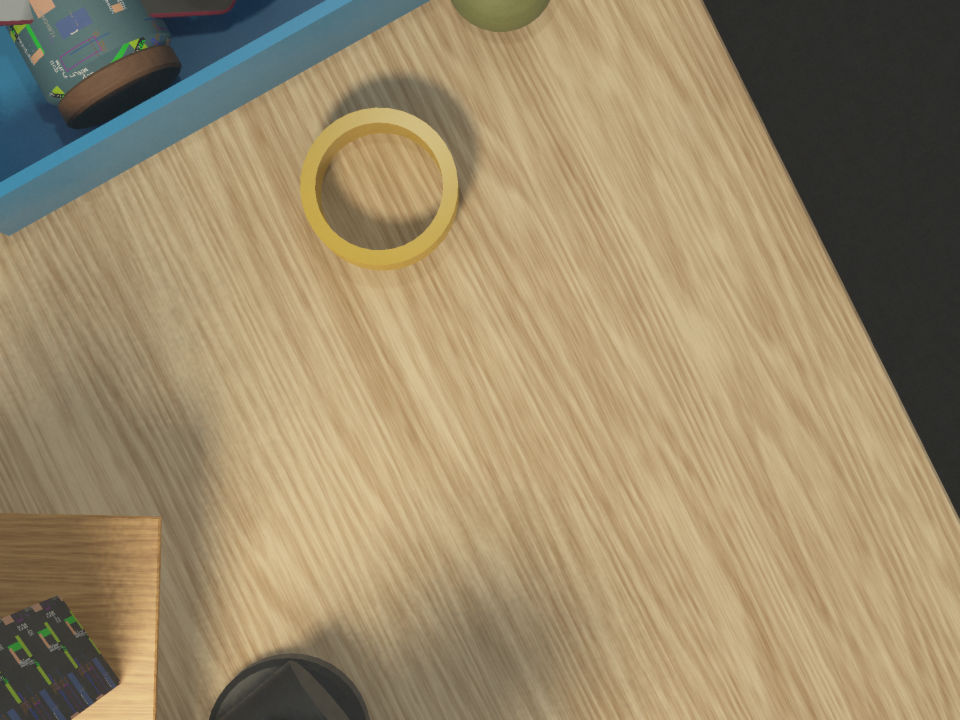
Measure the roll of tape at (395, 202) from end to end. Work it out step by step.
True span ≈ 9.6 cm
Edges: (323, 131), (438, 245)
Apparent span = sqrt((438 - 323)^2 + (245 - 131)^2) = 162 px
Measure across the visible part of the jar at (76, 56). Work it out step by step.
True span ≈ 7.8 cm
Edges: (35, 80), (150, 15)
Apparent span = sqrt((150 - 35)^2 + (80 - 15)^2) = 132 px
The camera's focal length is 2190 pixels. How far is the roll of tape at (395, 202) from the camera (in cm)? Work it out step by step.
Distance from the camera = focal length * true span / apparent span = 2190 * 9.6 / 162 = 129.8 cm
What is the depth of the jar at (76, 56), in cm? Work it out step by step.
Distance from the camera = focal length * true span / apparent span = 2190 * 7.8 / 132 = 129.4 cm
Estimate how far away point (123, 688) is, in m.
1.161
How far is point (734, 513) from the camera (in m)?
1.342
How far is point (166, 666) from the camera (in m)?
1.340
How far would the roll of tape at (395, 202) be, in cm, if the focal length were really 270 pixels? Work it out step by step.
Distance from the camera = focal length * true span / apparent span = 270 * 9.6 / 162 = 16.0 cm
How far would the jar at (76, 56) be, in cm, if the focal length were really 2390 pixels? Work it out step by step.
Distance from the camera = focal length * true span / apparent span = 2390 * 7.8 / 132 = 141.2 cm
